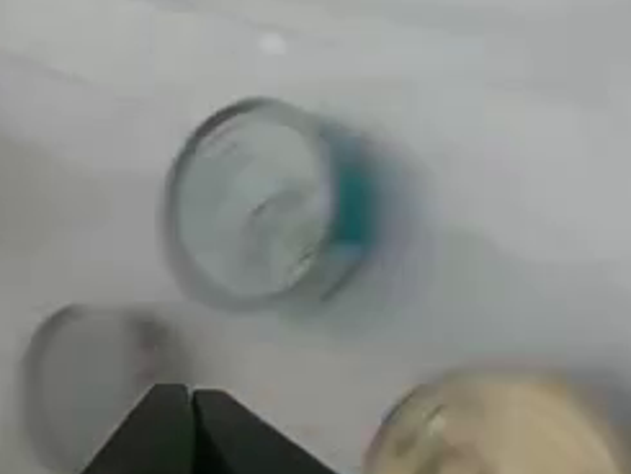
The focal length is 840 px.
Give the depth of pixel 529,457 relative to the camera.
It's roughly 26.7 cm from the lens.

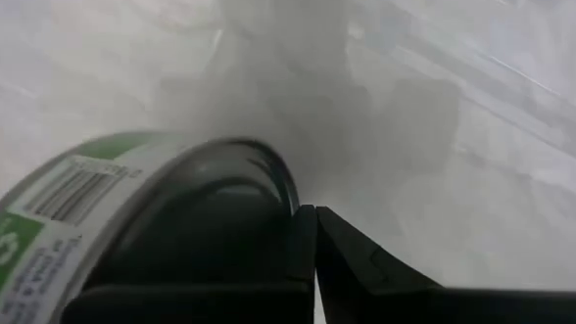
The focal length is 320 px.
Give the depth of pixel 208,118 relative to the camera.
It's roughly 10.7 cm from the lens.

